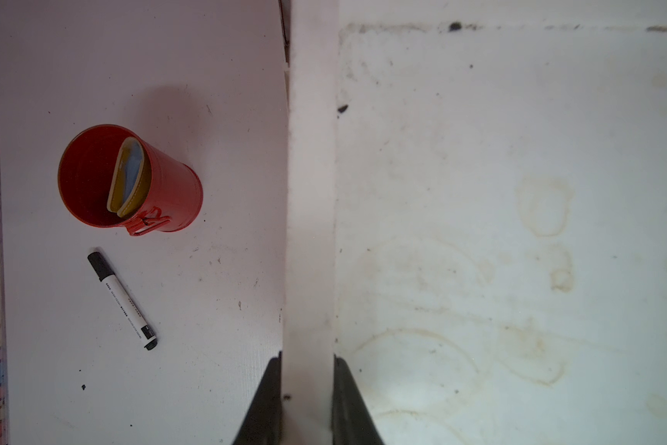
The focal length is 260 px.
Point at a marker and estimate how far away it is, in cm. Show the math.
Position in the image: (106, 275)
Opposite edges: (92, 252), (154, 347)
Span in the image = √((154 - 92)² + (347 - 252)²) = 113 px
True span ≈ 14.9 cm
Distance = focal length × true span / span in the image = 260 × 14.9 / 113 = 34.3 cm
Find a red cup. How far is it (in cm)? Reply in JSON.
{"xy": [167, 210], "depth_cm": 28.5}
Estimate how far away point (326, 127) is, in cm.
7.2
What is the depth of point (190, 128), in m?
0.363
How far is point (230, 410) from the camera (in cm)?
34.1
